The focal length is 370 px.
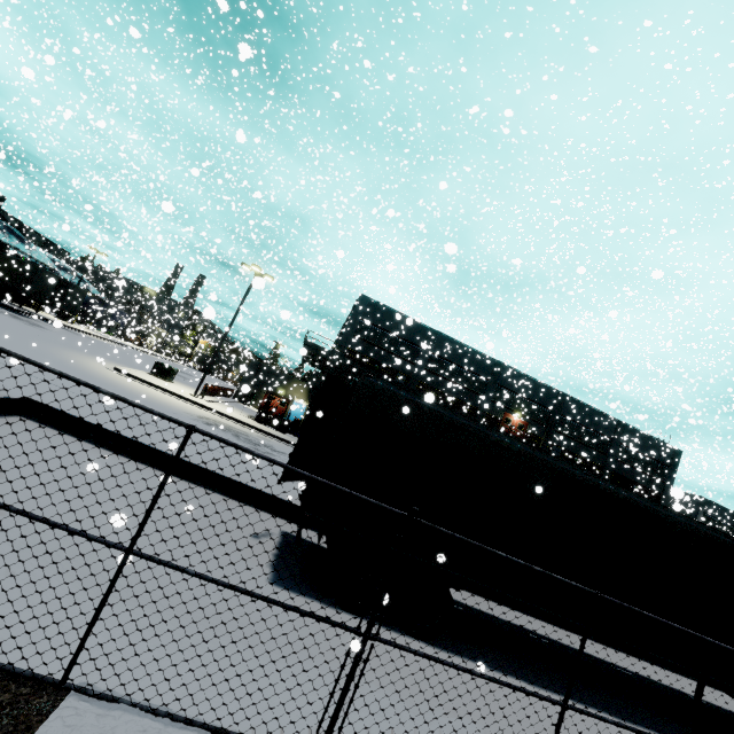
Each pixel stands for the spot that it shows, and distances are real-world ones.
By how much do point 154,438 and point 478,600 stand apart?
10025 millimetres

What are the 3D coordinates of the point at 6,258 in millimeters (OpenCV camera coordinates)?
(-30759, -9242, 31297)

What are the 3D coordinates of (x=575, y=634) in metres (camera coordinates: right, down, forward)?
(6.15, 7.91, 10.84)

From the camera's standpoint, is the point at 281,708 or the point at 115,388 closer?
the point at 281,708

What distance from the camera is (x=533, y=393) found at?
1564 inches

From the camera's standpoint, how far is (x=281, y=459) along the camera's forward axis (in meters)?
17.4

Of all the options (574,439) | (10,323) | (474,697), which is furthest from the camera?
(574,439)

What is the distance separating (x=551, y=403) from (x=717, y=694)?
30931 mm

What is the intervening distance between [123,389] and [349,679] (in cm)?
1852

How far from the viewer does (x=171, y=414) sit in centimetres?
1647

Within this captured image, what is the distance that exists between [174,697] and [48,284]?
4188 cm

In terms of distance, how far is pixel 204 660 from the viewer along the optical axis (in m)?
3.56

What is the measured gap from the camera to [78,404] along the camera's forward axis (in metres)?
10.3

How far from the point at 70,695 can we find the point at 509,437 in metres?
6.80

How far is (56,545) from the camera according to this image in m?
4.76

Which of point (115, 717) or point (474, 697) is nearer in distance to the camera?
point (115, 717)

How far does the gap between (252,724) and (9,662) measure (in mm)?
1906

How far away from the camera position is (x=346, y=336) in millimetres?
36344

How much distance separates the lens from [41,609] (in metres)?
3.33

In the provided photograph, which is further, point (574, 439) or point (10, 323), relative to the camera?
point (574, 439)

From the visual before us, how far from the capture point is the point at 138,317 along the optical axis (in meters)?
79.9

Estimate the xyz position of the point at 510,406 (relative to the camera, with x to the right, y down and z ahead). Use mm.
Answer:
(15381, 4228, 39219)

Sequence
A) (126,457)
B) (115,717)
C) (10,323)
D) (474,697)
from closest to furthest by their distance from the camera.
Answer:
(115,717) → (474,697) → (126,457) → (10,323)
